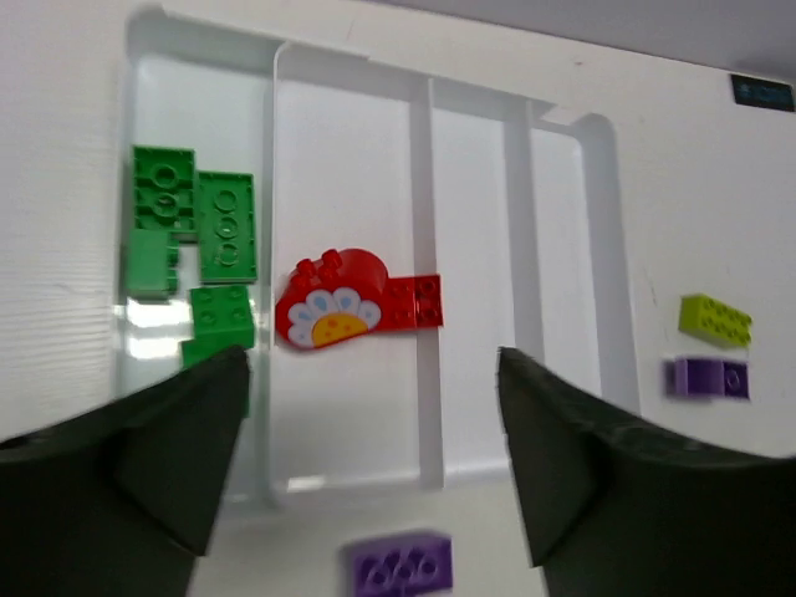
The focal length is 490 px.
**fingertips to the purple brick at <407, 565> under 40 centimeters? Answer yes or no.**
yes

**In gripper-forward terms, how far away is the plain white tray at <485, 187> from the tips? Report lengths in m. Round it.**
0.22 meters

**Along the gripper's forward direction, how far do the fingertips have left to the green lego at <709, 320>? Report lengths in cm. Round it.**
17 centimeters

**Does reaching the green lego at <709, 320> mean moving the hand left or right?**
right

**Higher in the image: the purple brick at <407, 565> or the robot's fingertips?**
the robot's fingertips

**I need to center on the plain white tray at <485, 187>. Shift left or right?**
right

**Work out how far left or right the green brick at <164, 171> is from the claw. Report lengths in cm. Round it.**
left: 12 centimeters

